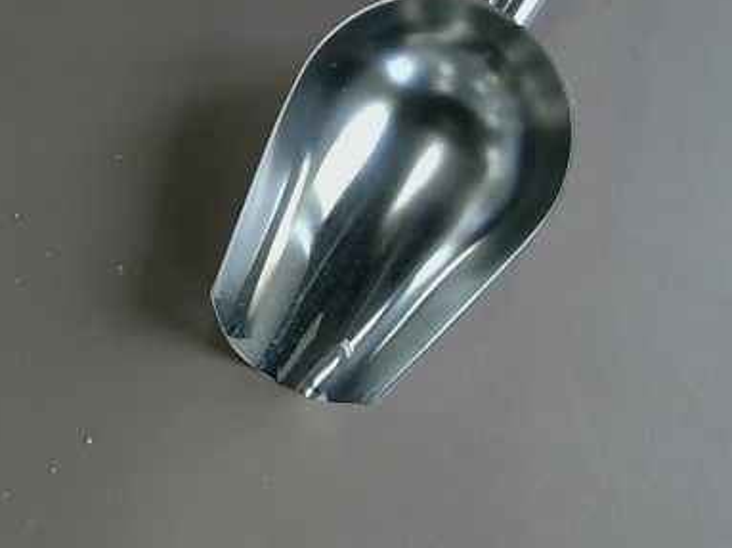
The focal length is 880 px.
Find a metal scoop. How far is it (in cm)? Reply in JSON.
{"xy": [413, 165], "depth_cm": 32.0}
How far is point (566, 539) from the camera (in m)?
0.328
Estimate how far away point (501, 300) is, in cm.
33.7
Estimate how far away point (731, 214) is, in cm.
34.5
